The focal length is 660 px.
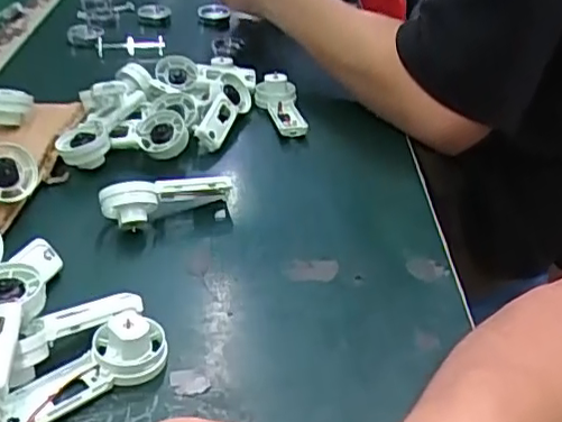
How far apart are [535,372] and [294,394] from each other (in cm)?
13.5

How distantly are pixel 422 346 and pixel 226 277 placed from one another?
0.129 meters

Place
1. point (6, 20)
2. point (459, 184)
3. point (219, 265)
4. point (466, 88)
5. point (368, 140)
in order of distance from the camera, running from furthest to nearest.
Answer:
point (6, 20)
point (459, 184)
point (368, 140)
point (466, 88)
point (219, 265)

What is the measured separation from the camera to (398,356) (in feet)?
1.231

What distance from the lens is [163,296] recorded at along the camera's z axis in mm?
402

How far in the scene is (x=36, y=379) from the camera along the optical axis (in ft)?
1.111

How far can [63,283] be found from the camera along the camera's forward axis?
420 millimetres

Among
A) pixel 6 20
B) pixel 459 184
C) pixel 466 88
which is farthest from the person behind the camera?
pixel 6 20

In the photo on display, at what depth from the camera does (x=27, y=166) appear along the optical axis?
1.498ft

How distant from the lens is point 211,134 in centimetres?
53.1

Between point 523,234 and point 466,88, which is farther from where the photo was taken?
point 523,234

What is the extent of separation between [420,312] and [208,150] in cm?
23.1

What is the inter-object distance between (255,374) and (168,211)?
162 mm

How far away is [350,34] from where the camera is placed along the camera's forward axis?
0.722 m

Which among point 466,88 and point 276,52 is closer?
point 466,88

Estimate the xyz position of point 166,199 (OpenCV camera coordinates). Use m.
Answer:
(-0.081, -0.008, 0.464)

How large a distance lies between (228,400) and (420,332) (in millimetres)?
121

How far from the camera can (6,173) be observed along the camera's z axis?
0.448 meters

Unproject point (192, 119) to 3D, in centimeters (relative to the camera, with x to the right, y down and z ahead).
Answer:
(-7.3, -7.5, 54.2)

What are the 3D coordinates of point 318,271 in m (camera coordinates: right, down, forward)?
(0.024, 0.039, 0.431)

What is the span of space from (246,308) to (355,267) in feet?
0.265

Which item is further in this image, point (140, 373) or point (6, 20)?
point (6, 20)

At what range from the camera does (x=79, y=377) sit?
0.350 m
